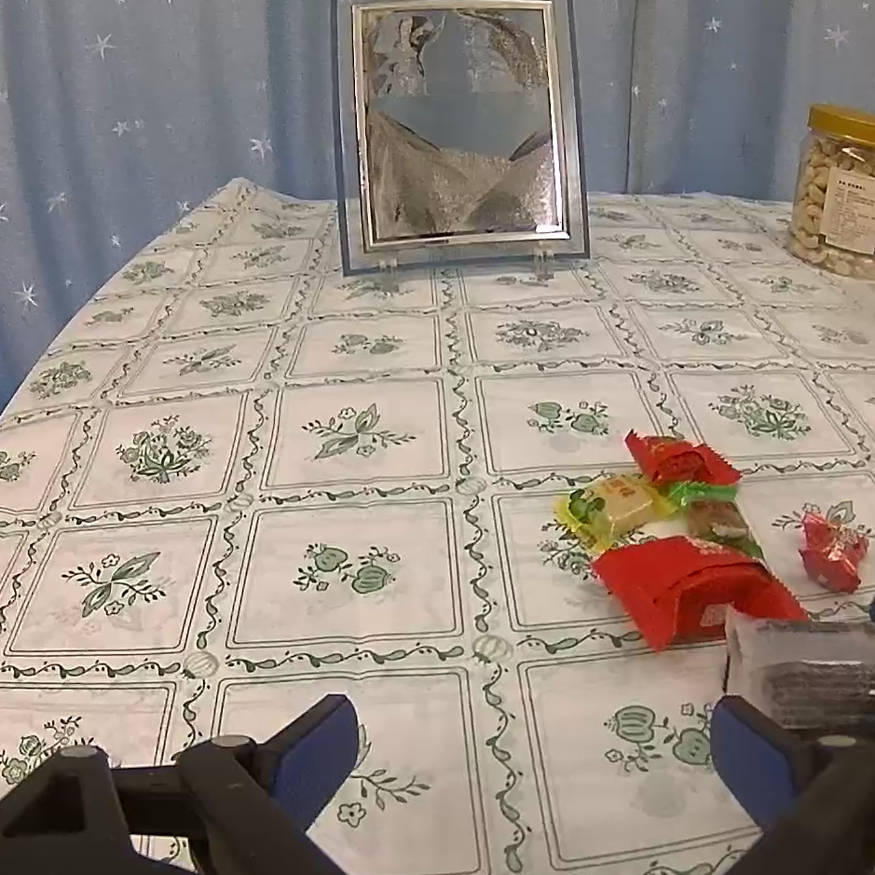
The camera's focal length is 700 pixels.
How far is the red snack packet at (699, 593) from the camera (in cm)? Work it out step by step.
Real size ≈ 3.5 cm
Edges: (688, 536), (709, 637)
Apparent size = √((709 - 688)² + (637 - 536)²) = 103 px
Depth = focal length × real size / apparent size = 700 × 3.5 / 103 = 23.8 cm
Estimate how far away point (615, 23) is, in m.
0.56
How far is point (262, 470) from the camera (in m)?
0.29
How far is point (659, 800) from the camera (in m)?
0.19
